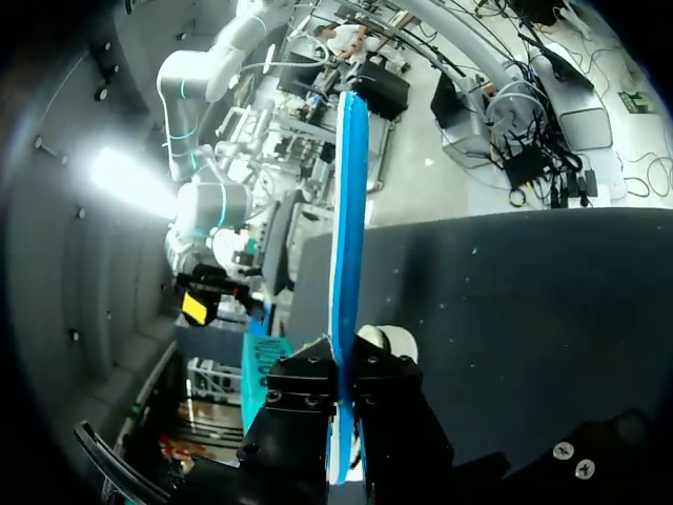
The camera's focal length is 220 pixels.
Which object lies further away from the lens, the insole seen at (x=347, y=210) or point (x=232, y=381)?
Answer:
Point (x=232, y=381).
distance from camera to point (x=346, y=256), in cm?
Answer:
7.9 centimeters.
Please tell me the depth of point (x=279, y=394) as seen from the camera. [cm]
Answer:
7.2 centimeters.
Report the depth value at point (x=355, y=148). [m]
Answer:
0.073 meters.
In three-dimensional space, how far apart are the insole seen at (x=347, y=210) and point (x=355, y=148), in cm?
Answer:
2.3 centimeters.
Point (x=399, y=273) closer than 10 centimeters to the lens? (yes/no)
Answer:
No.
